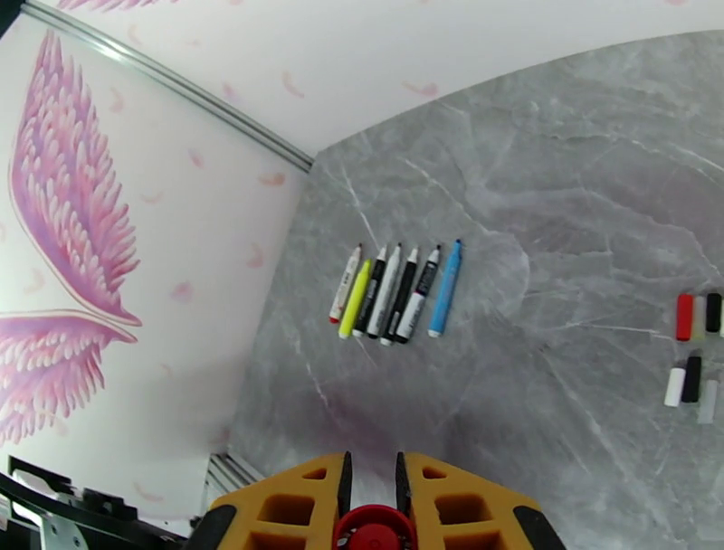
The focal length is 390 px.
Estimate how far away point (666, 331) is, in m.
0.253
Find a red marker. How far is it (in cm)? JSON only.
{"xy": [684, 304], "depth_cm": 23.7}
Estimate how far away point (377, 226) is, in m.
0.605
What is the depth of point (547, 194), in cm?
40.0
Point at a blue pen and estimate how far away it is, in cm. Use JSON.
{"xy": [443, 302], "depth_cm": 44.2}
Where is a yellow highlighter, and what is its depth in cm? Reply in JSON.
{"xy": [363, 278], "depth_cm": 56.0}
